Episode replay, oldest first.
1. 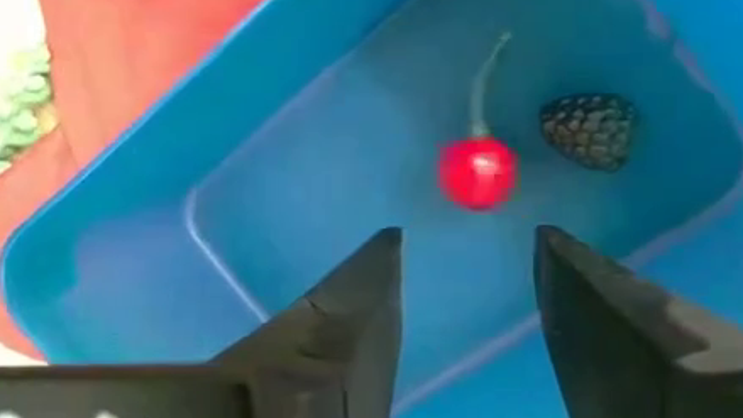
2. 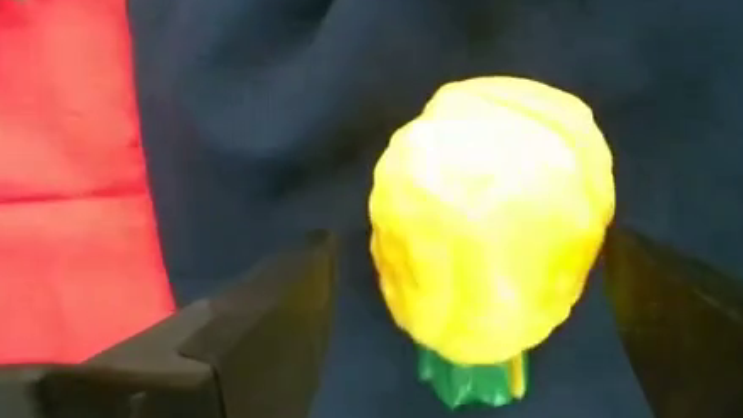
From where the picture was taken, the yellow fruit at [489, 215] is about 4 inches away.
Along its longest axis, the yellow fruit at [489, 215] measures 3 inches.
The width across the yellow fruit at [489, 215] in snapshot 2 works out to 2 inches.
